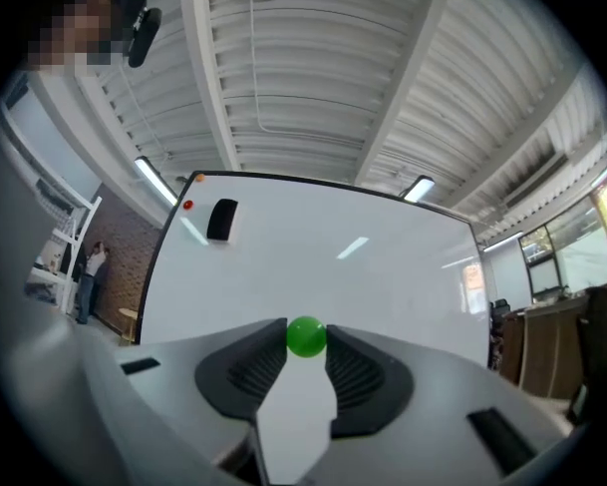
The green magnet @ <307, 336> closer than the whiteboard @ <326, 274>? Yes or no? yes
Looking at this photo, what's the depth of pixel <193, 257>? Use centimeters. Roughly 31.2 centimeters.
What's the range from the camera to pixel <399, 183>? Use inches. 71.9 inches or so.
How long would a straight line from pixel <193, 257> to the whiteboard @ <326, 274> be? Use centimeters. About 31.5 centimeters apart.
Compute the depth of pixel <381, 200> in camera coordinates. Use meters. Around 0.454 meters.
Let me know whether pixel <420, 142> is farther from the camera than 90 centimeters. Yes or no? yes
